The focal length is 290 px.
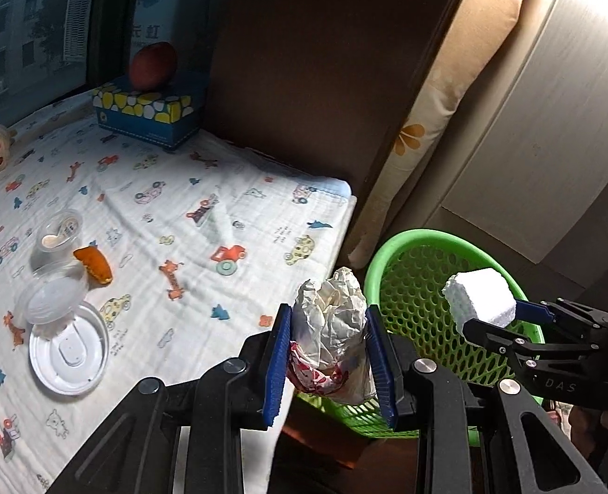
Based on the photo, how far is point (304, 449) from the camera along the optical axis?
417mm

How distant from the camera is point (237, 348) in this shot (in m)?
0.244

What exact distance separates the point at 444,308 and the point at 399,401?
1.310 feet

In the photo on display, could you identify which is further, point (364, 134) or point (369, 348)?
point (364, 134)

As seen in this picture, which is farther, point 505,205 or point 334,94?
point 505,205

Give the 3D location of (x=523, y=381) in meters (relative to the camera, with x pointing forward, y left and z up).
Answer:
(0.117, -0.125, -0.080)

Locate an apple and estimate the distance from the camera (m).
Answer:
(152, 62), 0.340 m

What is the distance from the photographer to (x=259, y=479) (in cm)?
16.6

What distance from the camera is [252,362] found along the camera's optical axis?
3.29 inches

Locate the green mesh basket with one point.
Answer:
[425,250]

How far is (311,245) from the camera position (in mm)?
339

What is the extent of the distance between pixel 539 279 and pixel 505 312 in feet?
2.460

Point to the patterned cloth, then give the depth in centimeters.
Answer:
(177,222), 32.7 centimeters

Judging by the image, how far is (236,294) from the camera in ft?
0.916

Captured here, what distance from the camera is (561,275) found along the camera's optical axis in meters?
0.630

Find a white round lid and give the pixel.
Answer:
(67,348)

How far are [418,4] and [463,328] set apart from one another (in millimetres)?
358

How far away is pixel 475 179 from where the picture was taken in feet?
1.853

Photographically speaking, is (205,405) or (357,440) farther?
(357,440)

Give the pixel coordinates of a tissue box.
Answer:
(149, 111)

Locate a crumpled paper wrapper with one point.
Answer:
(331, 334)

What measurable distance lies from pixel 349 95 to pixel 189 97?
249 millimetres

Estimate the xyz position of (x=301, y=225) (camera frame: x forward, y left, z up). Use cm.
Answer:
(36.3, 0.3, 2.7)
